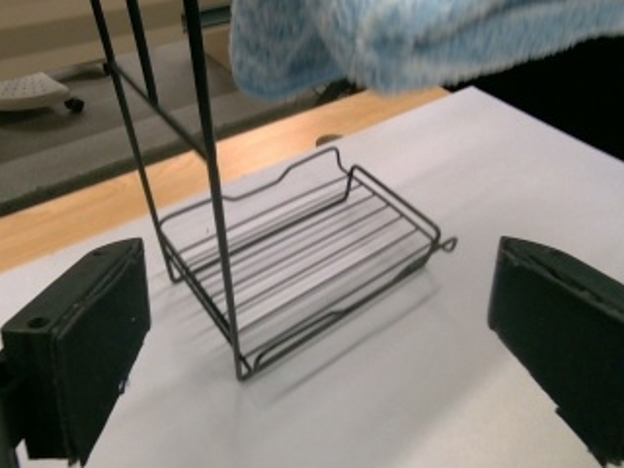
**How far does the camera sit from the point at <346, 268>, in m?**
0.381 metres

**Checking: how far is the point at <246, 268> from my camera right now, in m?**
0.369 metres

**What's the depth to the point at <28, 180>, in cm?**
130.9 centimetres

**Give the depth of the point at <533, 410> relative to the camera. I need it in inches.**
12.1 inches

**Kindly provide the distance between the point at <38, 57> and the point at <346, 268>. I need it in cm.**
124.1 centimetres

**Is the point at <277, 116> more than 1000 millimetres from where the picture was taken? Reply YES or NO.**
YES

